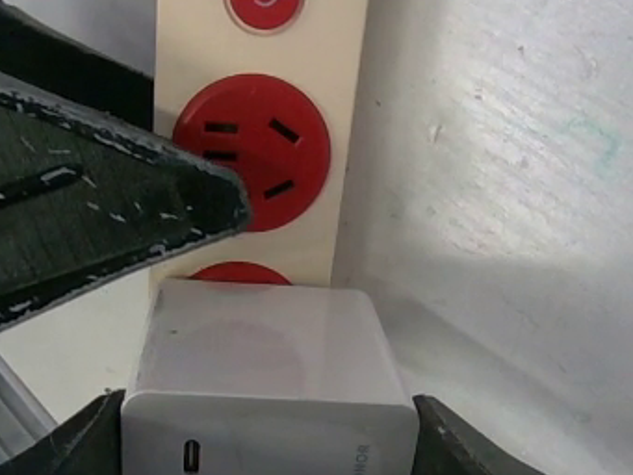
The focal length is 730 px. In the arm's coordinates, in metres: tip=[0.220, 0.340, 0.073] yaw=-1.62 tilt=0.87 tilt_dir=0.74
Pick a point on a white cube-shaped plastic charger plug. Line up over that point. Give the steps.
White cube-shaped plastic charger plug: pixel (268, 410)
Spot straight below the gripper: (269, 413)
Gap right in the image ≈ 0.011 m
Gap up in the image ≈ 0.008 m
Image right, in the arm's axes = (cos(yaw), sin(yaw)) = (cos(-1.62), sin(-1.62)) = (-0.049, -0.999)
Image up, in the arm's axes = (-sin(yaw), cos(yaw)) = (0.999, -0.049)
Move = gap right × image right + gap up × image up = 0.011 × (-0.049, -0.999) + 0.008 × (0.999, -0.049) = (0.007, -0.011) m
Target = tip + move = (0.220, 0.340) + (0.007, -0.011) = (0.227, 0.329) m
Length of the move = √(0.007² + (-0.011)²) = 0.013 m
Lined up already (within 0.02 m)? 0.013 < 0.02, so yes
